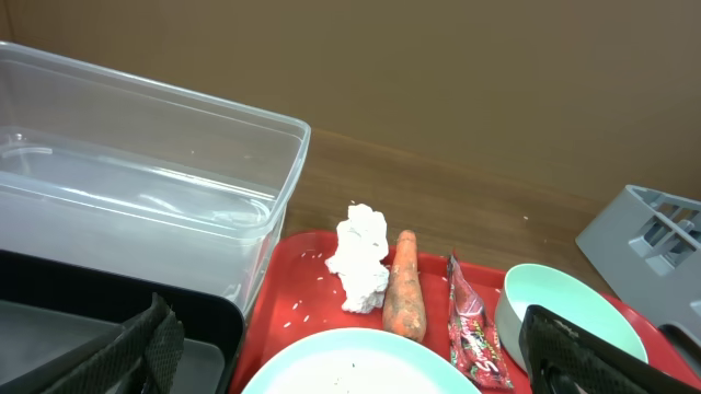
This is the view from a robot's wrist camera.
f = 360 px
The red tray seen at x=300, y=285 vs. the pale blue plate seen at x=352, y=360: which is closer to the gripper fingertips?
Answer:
pale blue plate
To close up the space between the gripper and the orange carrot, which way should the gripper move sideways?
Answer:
right
